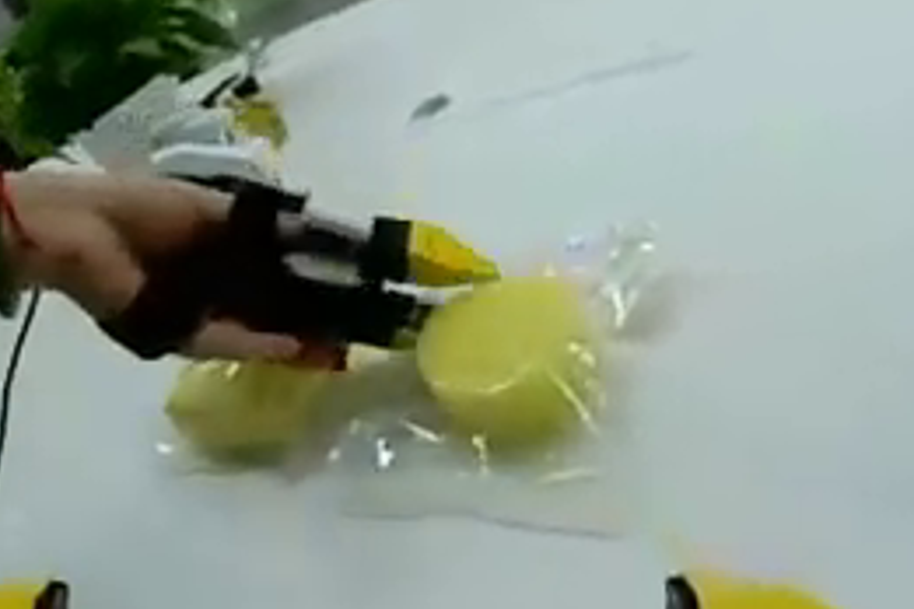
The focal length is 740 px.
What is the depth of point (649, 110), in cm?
48.0
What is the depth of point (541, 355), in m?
0.298
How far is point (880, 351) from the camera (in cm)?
24.1
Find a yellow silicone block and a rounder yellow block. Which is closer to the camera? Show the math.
Yellow silicone block: pixel (239, 414), depth ~ 39.4 cm
Rounder yellow block: pixel (513, 348), depth ~ 31.0 cm
Compare the depths: 31.0 < 39.4
Closer: rounder yellow block
